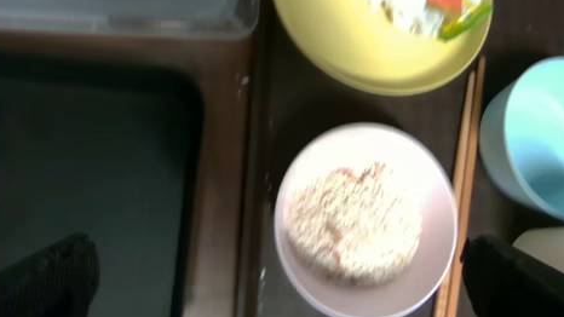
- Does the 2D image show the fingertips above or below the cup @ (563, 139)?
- Below.
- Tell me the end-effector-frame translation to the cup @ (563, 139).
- Right: 23.8 centimeters / down: 8.9 centimeters / forward: 21.6 centimeters.
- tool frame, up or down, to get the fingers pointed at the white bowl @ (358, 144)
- Down.
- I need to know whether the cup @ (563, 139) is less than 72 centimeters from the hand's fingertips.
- Yes.
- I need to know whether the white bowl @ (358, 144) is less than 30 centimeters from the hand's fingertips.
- Yes.
